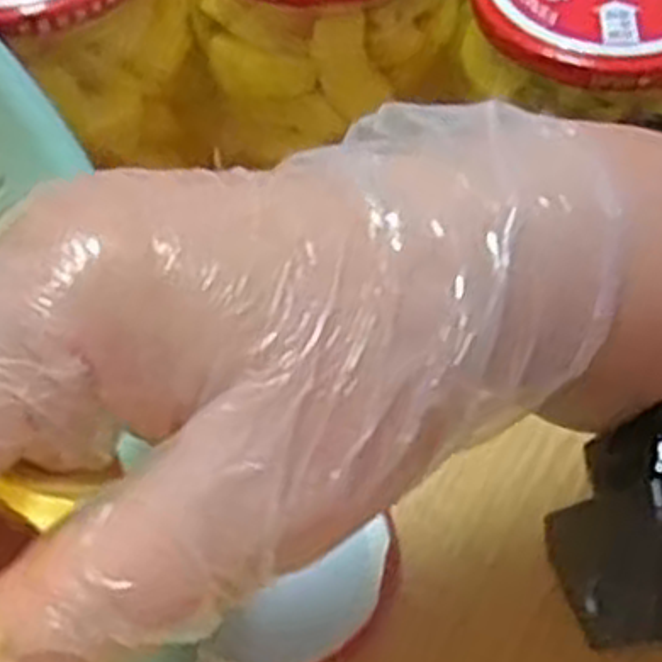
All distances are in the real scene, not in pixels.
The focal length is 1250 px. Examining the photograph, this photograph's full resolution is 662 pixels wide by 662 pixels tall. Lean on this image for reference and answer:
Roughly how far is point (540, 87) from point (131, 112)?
0.403 ft

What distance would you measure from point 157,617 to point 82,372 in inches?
1.51

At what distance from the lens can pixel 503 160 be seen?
0.22 metres

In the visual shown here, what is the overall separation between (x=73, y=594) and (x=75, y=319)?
4.1 centimetres

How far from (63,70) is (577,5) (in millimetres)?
148

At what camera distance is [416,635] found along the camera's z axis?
0.34m

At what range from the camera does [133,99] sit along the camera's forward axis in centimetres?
36.3

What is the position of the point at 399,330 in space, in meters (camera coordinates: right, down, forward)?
(0.011, 0.000, 0.198)

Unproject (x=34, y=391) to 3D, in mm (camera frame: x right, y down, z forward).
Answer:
(-43, 8, 185)

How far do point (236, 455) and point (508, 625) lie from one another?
17.2 centimetres

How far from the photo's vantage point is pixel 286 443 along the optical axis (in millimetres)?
191

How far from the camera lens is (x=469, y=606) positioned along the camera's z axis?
33.9 cm

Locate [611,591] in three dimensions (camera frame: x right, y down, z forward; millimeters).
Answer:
(55, 50, 249)

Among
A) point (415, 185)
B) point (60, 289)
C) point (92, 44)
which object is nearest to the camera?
point (60, 289)

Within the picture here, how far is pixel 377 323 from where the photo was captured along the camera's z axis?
0.20m

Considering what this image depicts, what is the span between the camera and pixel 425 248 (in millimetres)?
203

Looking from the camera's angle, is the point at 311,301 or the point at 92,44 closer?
the point at 311,301

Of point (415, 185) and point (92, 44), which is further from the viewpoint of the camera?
point (92, 44)

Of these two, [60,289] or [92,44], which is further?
[92,44]

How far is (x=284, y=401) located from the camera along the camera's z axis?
191 mm

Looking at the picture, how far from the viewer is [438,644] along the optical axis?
339mm

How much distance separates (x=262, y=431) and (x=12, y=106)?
0.487 ft

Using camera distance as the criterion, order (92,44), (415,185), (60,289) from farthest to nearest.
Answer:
1. (92,44)
2. (415,185)
3. (60,289)
